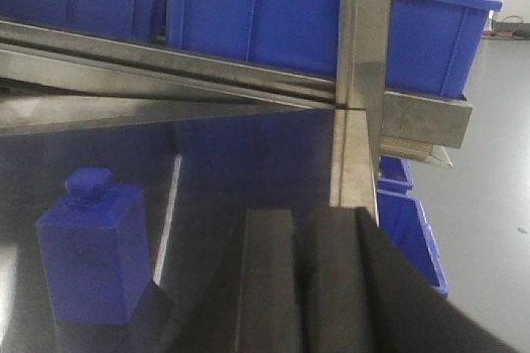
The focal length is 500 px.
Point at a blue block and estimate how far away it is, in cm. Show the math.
Position in the image: (94, 244)
Opposite edges: (86, 168), (100, 323)
Span in pixels = sqrt((100 - 86)**2 + (323 - 168)**2) = 156 px
True span ~ 9.3 cm
Distance from the camera = focal length * true span / span in pixels = 500 * 9.3 / 156 = 29.8 cm
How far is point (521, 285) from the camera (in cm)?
161.1
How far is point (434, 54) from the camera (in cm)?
73.1
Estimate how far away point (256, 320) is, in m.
0.081
